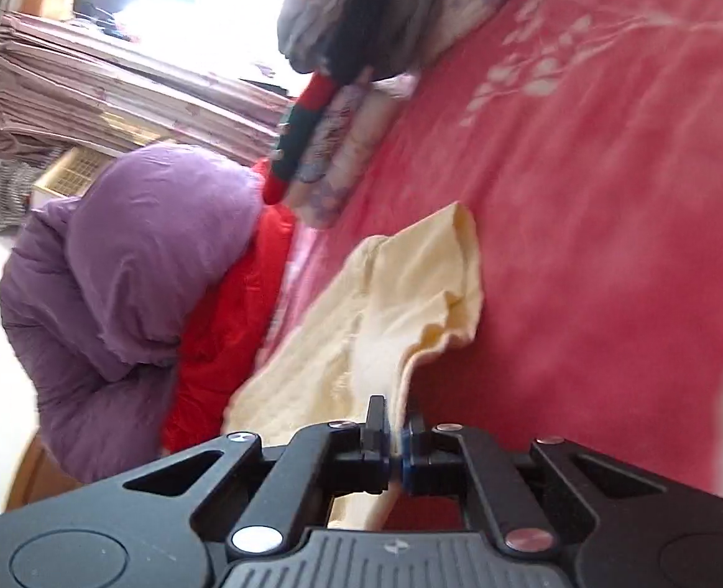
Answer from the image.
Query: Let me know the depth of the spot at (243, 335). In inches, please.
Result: Around 29.9in.
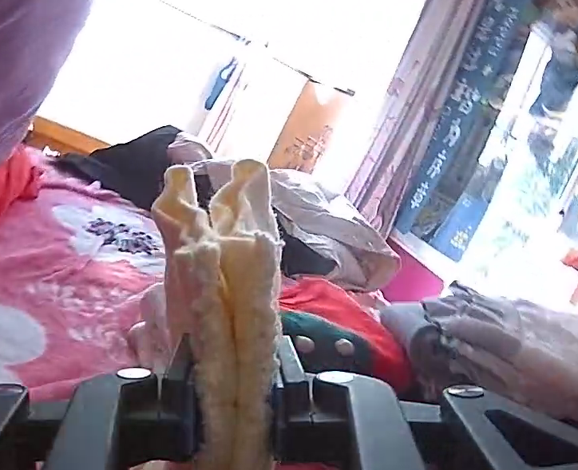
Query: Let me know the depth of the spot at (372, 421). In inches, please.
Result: Around 3.4in.
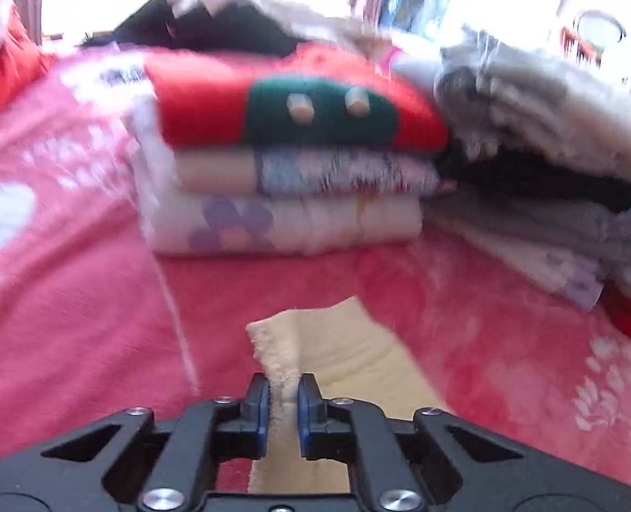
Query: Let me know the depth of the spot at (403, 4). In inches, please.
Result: Around 64.6in.
